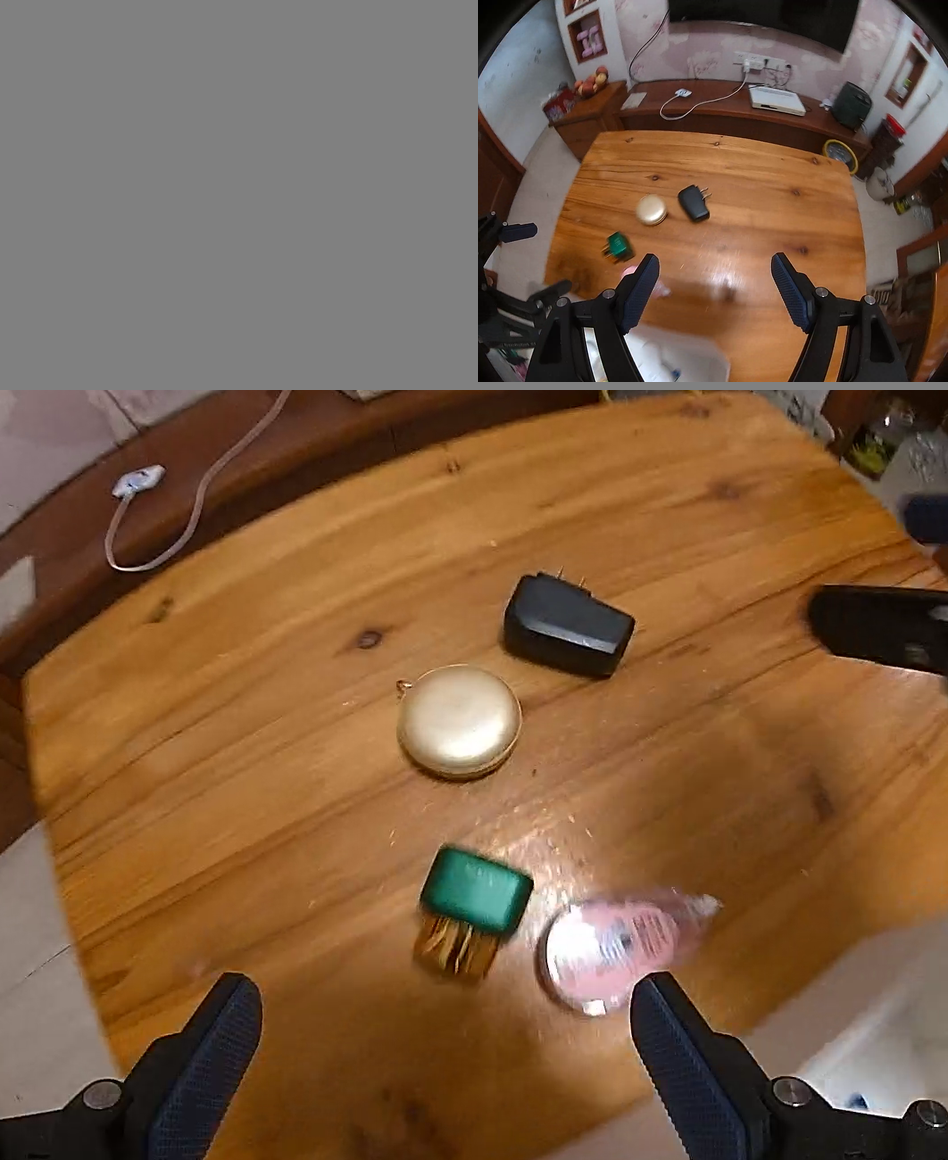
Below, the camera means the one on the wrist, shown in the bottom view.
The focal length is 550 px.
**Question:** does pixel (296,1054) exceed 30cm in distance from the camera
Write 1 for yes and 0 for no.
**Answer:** 0

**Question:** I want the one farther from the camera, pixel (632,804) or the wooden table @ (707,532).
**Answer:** The wooden table @ (707,532) is deeper.

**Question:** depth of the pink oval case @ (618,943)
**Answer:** It's roughly 19.4cm from the lens.

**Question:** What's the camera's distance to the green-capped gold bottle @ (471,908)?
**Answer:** Roughly 18.1cm from the viewpoint.

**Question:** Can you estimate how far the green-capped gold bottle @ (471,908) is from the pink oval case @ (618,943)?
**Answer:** Around 6.0cm.

